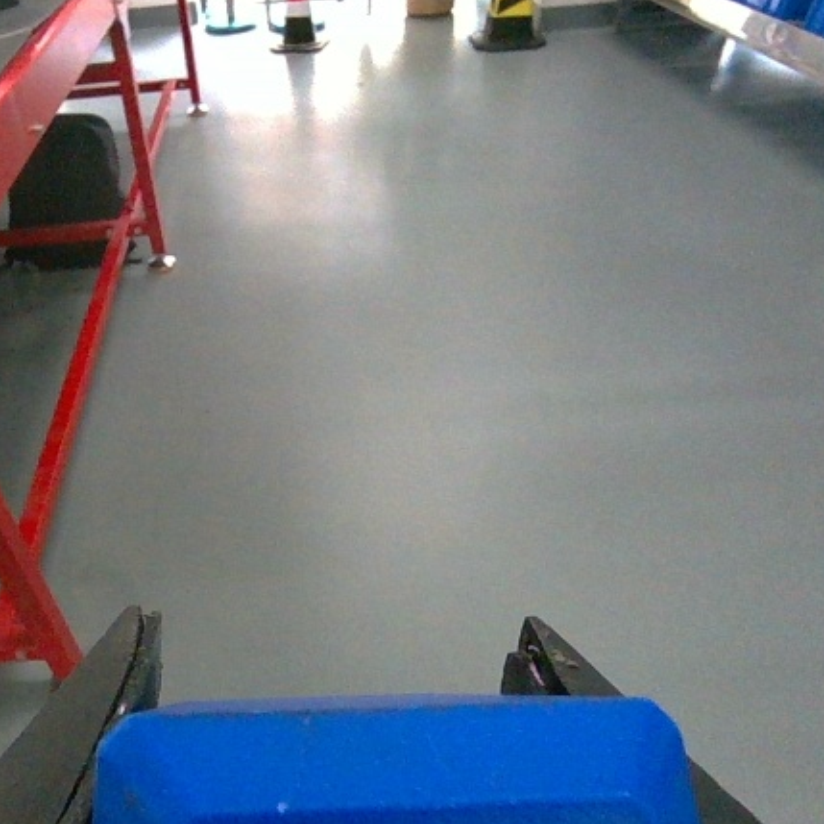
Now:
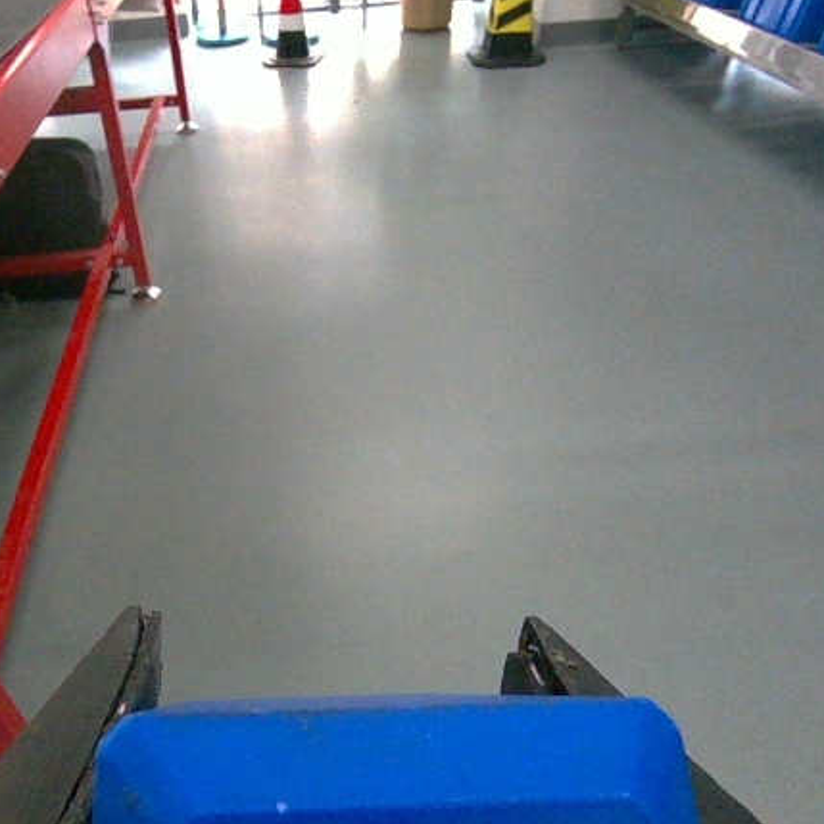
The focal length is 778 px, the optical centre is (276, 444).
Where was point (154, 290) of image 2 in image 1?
[169, 259]
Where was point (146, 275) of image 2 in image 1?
[162, 244]
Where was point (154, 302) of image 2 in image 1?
[169, 270]
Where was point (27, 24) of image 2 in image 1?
out of view
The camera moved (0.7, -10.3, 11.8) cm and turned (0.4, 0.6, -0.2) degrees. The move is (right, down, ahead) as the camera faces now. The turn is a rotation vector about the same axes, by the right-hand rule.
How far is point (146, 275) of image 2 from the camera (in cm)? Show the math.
Match in image 1: (162, 244)
Lens distortion: small
Corrected for the turn = (162, 244) rotated by (-0.4, -0.6, 0.2) degrees = (155, 249)
Shift in y = 249 - 275 = -26 px
Pixels from centre = 249 - 444 = -195 px
Depth = (focal length * move down - pixels from centre * move ahead) / shift = (778 * (-10.3) - (-195) * 11.8) / (-26) = (-8013.4 - (-2301)) / (-26) = -5712.4 / (-26) = 219.7 cm
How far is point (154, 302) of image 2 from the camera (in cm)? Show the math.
Match in image 1: (169, 270)
Lens distortion: small
Corrected for the turn = (169, 270) rotated by (-0.4, -0.6, 0.2) degrees = (161, 275)
Shift in y = 275 - 302 = -27 px
Pixels from centre = 275 - 444 = -169 px
Depth = (focal length * move down - pixels from centre * move ahead) / shift = (778 * (-10.3) - (-169) * 11.8) / (-27) = (-8013.4 - (-1994.2)) / (-27) = -6019.2 / (-27) = 222.9 cm
